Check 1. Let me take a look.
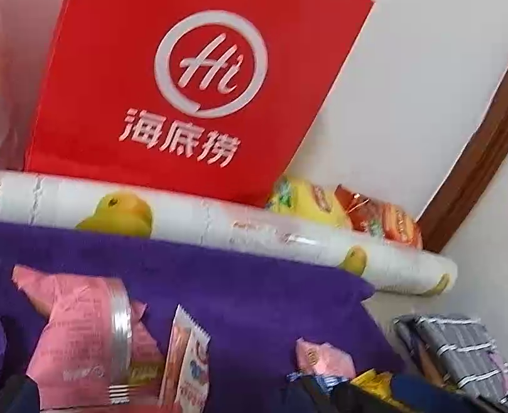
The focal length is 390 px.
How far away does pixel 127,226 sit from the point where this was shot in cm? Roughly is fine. about 25 centimetres
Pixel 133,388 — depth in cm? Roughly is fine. about 16 centimetres
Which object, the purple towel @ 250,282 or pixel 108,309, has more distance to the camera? the purple towel @ 250,282
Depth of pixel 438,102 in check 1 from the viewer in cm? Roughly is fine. about 57 centimetres
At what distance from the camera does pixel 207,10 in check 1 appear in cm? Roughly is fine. about 25 centimetres
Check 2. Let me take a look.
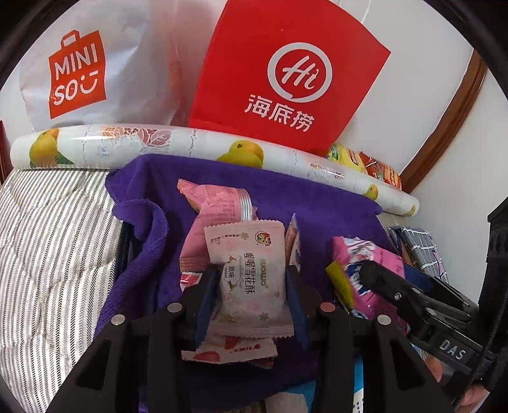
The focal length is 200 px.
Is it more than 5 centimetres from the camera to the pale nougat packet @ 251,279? yep
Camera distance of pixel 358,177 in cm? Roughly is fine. about 28 centimetres
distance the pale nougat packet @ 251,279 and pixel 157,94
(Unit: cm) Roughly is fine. about 22 centimetres
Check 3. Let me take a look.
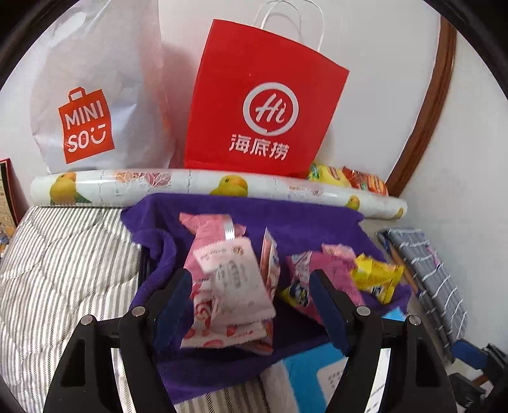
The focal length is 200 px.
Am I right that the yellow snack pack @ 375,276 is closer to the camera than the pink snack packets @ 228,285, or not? nope
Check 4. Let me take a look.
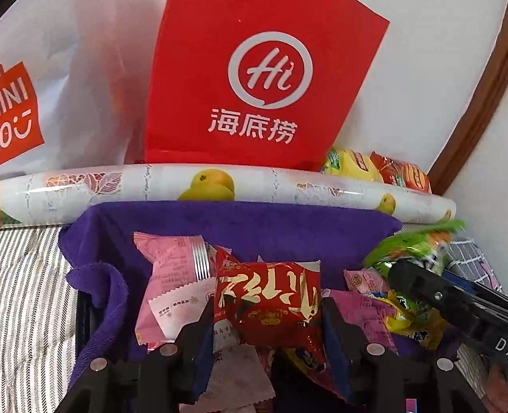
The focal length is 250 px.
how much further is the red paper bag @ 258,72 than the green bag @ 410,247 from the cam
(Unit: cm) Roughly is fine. about 6 centimetres
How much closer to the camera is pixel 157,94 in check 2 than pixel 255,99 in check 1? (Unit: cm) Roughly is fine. 13 centimetres
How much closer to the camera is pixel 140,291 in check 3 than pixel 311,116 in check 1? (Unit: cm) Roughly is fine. 21 centimetres
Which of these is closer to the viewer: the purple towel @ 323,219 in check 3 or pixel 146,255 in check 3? pixel 146,255 in check 3
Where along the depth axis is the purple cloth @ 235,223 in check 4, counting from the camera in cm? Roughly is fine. about 23 centimetres
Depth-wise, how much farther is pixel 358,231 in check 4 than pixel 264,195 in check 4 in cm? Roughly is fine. about 4 centimetres
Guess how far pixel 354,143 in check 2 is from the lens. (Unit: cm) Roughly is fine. about 42 centimetres
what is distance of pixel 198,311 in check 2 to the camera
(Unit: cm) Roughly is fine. about 7 centimetres
